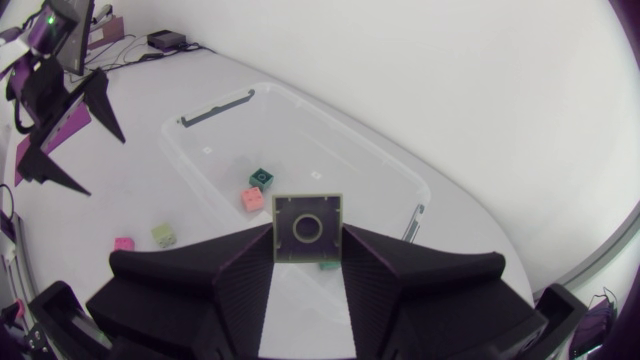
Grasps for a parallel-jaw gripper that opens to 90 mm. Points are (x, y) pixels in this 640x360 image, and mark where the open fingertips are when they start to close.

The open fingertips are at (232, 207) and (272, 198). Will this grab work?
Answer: Yes

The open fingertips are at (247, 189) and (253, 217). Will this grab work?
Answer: No

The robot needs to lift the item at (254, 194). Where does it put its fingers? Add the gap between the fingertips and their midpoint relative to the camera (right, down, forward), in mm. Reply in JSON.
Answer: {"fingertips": [[235, 204], [269, 199]], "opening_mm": 61, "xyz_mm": [-99, 57, 376]}

